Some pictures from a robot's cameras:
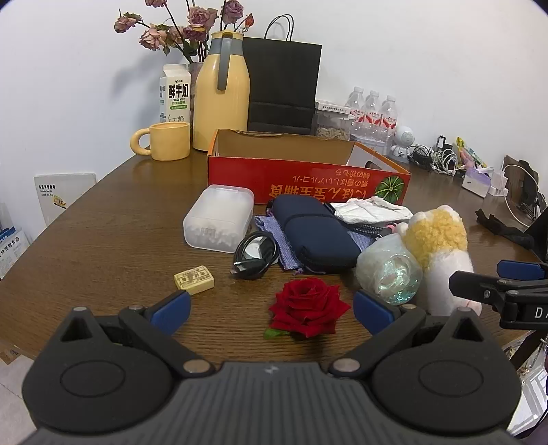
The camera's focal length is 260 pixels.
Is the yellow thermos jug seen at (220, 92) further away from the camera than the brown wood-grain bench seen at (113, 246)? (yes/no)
Yes.
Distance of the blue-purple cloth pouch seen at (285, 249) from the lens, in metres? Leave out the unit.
0.257
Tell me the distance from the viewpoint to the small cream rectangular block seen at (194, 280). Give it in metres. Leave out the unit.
0.212
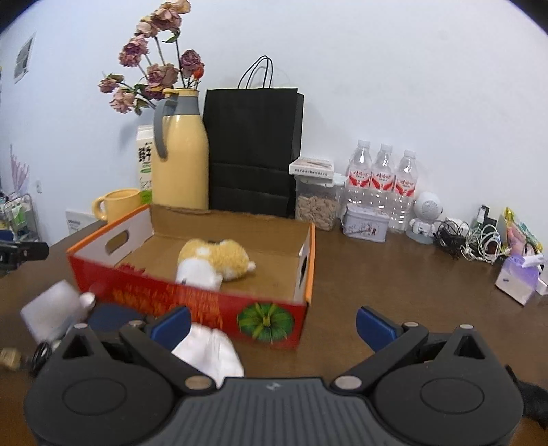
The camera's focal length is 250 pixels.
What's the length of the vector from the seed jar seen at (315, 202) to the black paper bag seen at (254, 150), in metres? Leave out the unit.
0.192
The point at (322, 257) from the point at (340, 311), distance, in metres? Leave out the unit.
0.159
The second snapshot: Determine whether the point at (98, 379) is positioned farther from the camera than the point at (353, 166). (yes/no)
No.
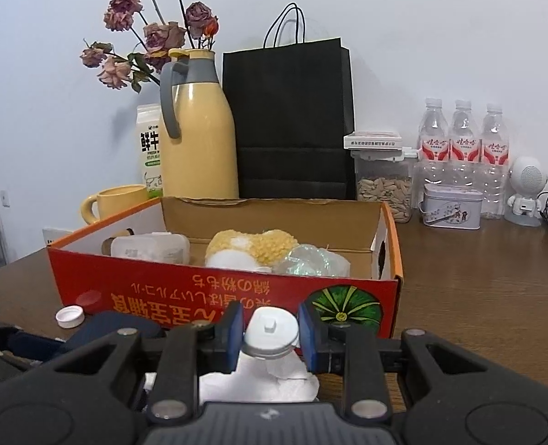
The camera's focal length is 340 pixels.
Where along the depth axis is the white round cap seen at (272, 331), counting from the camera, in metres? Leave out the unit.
0.122
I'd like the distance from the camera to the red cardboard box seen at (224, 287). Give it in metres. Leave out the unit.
0.238
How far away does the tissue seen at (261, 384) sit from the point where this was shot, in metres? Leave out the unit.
0.172
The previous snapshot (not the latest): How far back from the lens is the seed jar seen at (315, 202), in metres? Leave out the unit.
0.576
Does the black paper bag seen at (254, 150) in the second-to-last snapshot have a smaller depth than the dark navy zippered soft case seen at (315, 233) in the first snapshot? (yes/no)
No.
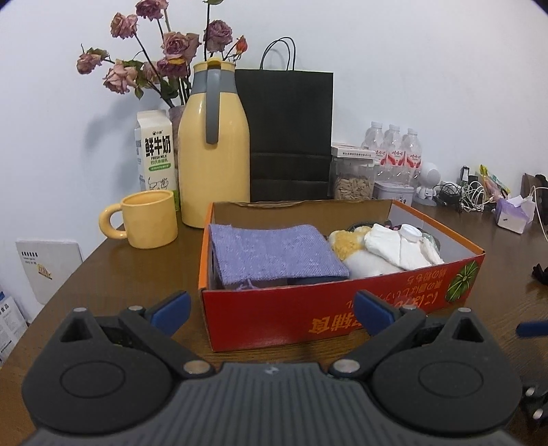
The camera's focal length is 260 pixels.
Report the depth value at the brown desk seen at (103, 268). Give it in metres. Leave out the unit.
0.322
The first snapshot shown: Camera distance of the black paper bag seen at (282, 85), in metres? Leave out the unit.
0.649
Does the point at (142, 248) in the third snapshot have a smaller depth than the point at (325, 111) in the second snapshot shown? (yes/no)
Yes.
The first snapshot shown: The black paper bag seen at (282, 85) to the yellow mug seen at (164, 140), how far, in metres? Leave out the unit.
0.372
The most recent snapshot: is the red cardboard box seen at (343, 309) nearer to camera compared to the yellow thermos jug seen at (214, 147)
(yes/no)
Yes.
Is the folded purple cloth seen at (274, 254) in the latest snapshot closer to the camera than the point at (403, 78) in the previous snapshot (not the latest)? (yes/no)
Yes.
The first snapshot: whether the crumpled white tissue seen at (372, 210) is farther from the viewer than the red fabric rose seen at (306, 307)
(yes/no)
Yes.
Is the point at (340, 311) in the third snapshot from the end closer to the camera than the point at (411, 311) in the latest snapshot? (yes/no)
No.
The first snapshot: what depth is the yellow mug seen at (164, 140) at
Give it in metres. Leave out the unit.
0.496
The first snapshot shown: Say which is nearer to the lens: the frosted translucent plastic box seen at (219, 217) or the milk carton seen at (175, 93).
frosted translucent plastic box
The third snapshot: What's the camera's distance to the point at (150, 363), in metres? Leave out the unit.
0.085
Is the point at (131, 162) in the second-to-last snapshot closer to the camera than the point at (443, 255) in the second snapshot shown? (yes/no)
No.
